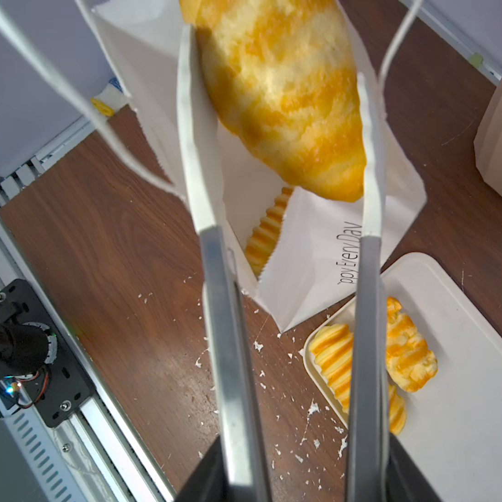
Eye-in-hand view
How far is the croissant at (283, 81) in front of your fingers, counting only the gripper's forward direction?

67 mm

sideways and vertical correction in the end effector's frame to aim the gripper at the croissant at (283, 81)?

left: 8 mm, then up: 97 mm

